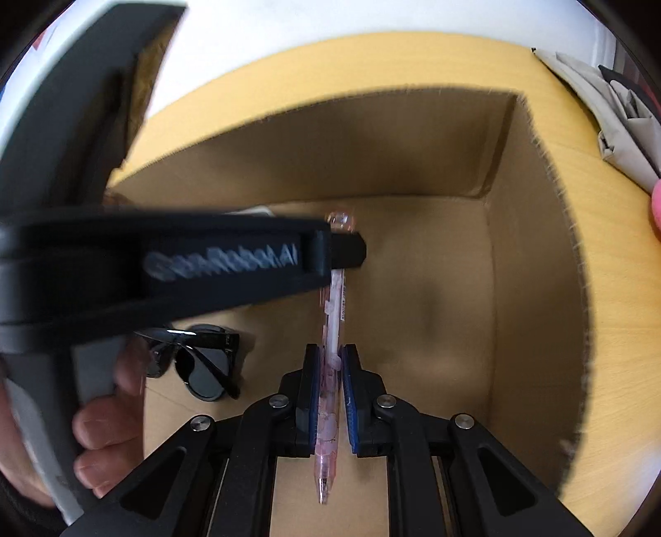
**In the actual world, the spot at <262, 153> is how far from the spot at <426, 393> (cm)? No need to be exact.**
16 centimeters

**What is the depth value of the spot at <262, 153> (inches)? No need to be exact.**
5 inches

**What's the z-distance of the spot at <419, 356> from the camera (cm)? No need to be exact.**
13 centimeters

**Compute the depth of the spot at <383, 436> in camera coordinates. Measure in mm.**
67 millimeters

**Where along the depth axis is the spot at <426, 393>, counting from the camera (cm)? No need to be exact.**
12 centimeters

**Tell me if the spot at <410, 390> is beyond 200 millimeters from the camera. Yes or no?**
no

